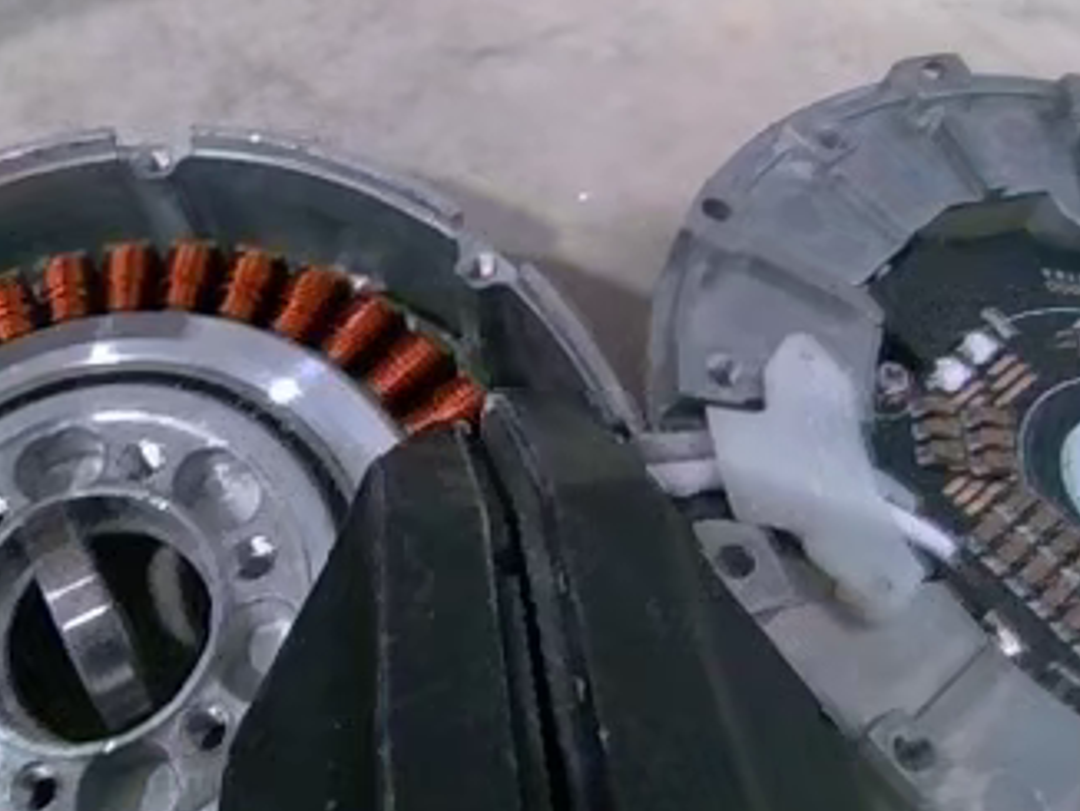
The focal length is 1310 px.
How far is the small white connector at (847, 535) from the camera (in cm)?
10.2
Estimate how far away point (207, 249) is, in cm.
13.0
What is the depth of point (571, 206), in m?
0.159
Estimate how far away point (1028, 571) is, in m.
0.106
